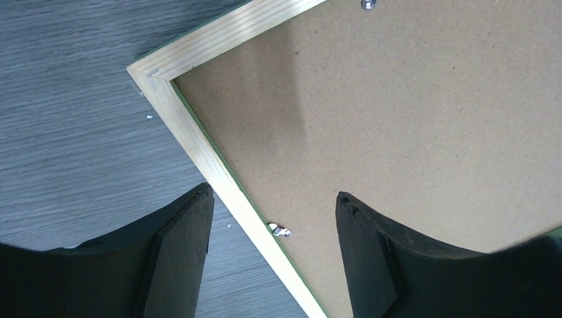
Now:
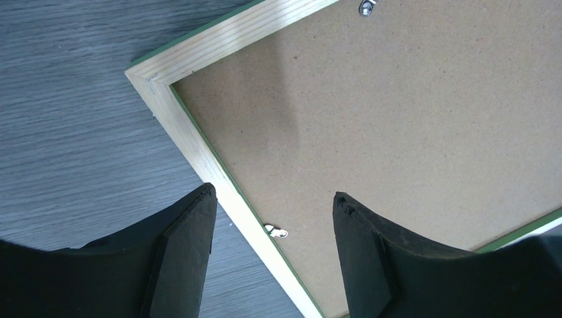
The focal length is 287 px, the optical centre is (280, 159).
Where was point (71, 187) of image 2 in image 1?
[72, 187]
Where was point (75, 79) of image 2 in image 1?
[72, 83]
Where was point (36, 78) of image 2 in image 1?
[35, 82]
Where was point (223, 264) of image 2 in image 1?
[223, 265]
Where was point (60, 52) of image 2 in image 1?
[56, 57]
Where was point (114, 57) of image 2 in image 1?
[107, 61]
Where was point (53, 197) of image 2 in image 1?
[55, 197]
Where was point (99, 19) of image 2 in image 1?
[91, 24]
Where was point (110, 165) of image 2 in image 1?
[108, 167]
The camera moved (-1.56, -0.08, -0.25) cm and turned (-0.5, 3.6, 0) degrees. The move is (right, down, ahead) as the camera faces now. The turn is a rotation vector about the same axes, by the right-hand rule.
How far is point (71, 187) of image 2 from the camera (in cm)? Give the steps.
In image 1: (72, 187)
Lens distortion: small
With the camera's turn undone = (72, 187) rotated by (0.5, -3.6, 0) degrees = (43, 186)
Shift in x = 43 − 71 = -28 px
Pixels from centre = 43 − 280 = -237 px
Depth = (focal length × move right − pixels from centre × move ahead) / shift = (287 × (-1.56) − (-237) × (-0.25)) / (-28) = (-447.72 − 59.25) / (-28) = -506.97 / (-28) = 18.1 cm
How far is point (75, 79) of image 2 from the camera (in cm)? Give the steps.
In image 1: (72, 83)
Lens distortion: small
With the camera's turn undone = (72, 83) rotated by (0.5, -3.6, 0) degrees = (43, 76)
Shift in x = 43 − 75 = -32 px
Pixels from centre = 43 − 280 = -237 px
Depth = (focal length × move right − pixels from centre × move ahead) / shift = (287 × (-1.56) − (-237) × (-0.25)) / (-32) = (-447.72 − 59.25) / (-32) = -506.97 / (-32) = 15.8 cm
